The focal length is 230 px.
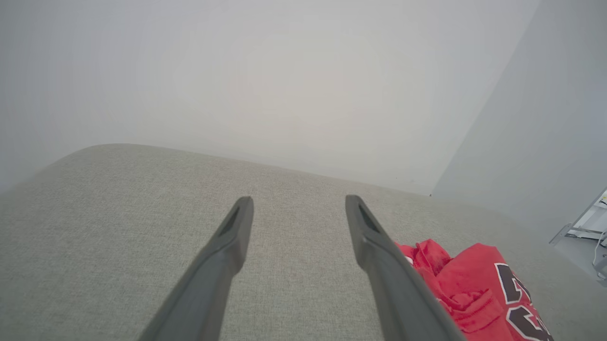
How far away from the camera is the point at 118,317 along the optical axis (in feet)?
0.595

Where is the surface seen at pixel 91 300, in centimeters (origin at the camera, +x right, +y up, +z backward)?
(-17.7, -11.6, -18.6)

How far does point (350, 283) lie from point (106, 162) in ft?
1.272

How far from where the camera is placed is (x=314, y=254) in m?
0.268

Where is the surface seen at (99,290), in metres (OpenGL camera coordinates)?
(-0.177, -0.111, -0.194)

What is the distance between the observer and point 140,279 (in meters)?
0.208

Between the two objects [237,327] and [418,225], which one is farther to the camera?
[418,225]

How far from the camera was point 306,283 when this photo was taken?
238 millimetres

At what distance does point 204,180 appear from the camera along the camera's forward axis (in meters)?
0.345

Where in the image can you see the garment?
(474, 283)

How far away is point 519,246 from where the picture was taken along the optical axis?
369 millimetres

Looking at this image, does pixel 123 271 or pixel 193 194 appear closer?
pixel 123 271

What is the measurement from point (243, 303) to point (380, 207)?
24.8cm

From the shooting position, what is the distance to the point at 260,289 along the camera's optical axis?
8.82 inches

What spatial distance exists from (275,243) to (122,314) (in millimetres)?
149

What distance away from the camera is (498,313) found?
0.644 ft

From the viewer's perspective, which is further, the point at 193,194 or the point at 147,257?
the point at 193,194

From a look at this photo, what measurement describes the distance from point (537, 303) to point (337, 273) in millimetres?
274
